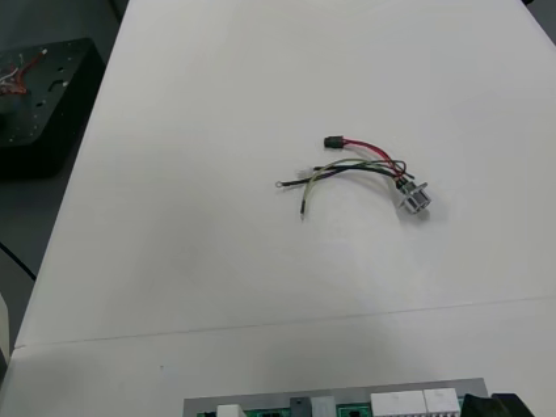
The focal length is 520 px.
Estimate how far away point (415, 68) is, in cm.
76.7
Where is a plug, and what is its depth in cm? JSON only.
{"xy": [412, 199], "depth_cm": 58.8}
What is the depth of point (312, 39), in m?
0.886
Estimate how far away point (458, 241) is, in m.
0.550
